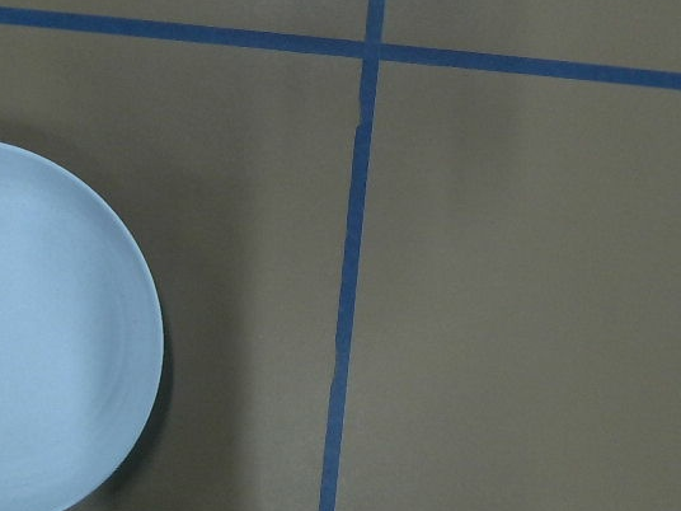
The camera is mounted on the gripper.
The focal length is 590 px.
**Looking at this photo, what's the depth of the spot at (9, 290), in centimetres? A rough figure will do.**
36 centimetres

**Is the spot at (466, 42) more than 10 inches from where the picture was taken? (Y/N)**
Y

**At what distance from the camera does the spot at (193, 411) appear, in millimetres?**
370 millimetres

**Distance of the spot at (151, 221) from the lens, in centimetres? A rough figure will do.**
36 centimetres

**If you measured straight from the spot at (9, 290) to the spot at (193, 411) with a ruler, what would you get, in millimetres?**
135 millimetres

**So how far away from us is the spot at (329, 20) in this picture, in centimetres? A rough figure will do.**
36 centimetres

